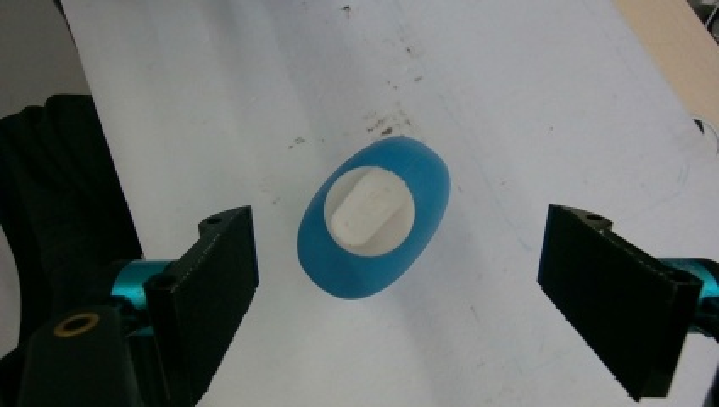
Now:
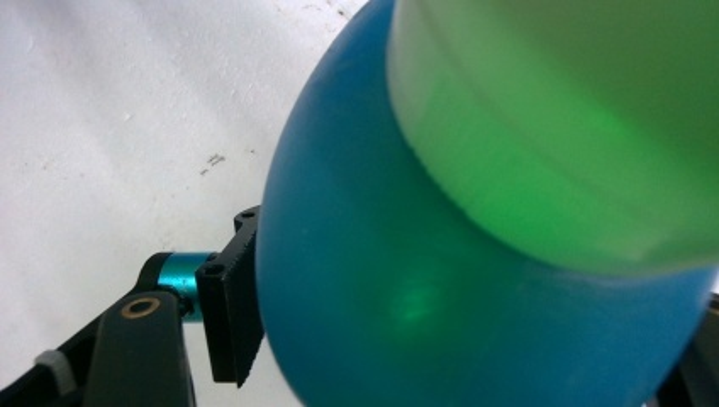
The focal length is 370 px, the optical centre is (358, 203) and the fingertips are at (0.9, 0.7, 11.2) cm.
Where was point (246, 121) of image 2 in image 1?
[323, 119]
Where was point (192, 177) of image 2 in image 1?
[283, 148]
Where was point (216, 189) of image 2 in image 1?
[295, 159]
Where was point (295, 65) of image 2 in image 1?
[364, 85]
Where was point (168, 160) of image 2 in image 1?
[271, 134]
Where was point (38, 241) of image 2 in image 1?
[194, 166]
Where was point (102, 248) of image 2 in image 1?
[227, 179]
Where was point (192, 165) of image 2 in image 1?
[284, 140]
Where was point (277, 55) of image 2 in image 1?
[354, 75]
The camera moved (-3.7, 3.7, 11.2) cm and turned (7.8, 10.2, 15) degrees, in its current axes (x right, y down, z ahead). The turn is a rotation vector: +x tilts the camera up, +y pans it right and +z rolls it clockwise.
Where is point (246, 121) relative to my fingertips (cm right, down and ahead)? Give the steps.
In image 1: (323, 119)
Lens distortion: small
Without the rotation = (323, 119) rotated by (-7.8, -10.2, -15) degrees = (242, 189)
Shift in y = 189 - 121 = 68 px
Pixels from centre = 189 - 203 = -14 px
Depth = (focal length * move down - pixels from centre * move ahead) / shift = (370 * 3.7 - (-14) * 11.2) / 68 = (1369 - (-156.8)) / 68 = 1525.8 / 68 = 22.4 cm
Right of the camera = (x - centre x) * depth / focal length = (246 - 358) * 22.4 / 370 = -6.8 cm
Down from the camera = (y - centre y) * depth / focal length = (121 - 203) * 22.4 / 370 = -5.0 cm
From the fingertips = (right, down, depth) - fingertips = (-6.8, -5.0, 22.4) - (0.9, 0.7, 11.2) = (-7.7, -5.7, 11.2) cm
Would the fingertips close on that exact spot? no
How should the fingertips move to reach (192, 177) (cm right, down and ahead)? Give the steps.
In image 1: (283, 148)
Lens distortion: small
Without the rotation = (283, 148) rotated by (-7.8, -10.2, -15) degrees = (207, 228)
Shift in y = 228 - 177 = 51 px
Pixels from centre = 228 - 203 = 25 px
Depth = (focal length * move down - pixels from centre * move ahead) / shift = (370 * 3.7 - 25 * 11.2) / 51 = (1369 - 280) / 51 = 1089 / 51 = 21.4 cm
Right of the camera = (x - centre x) * depth / focal length = (192 - 358) * 21.4 / 370 = -9.6 cm
Down from the camera = (y - centre y) * depth / focal length = (177 - 203) * 21.4 / 370 = -1.5 cm
From the fingertips = (right, down, depth) - fingertips = (-9.6, -1.5, 21.4) - (0.9, 0.7, 11.2) = (-10.5, -2.2, 10.2) cm
Would the fingertips close on that exact spot? no
